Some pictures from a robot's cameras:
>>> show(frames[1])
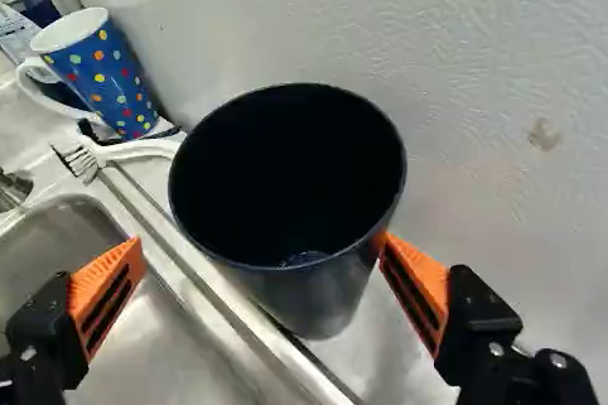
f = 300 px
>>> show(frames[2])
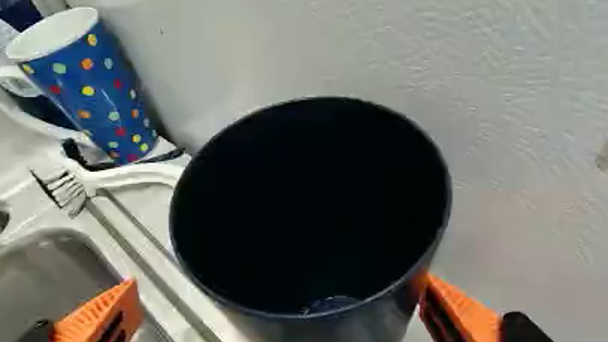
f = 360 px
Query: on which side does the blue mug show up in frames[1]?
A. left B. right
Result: A.
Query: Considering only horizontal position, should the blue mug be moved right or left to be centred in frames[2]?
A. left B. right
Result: B.
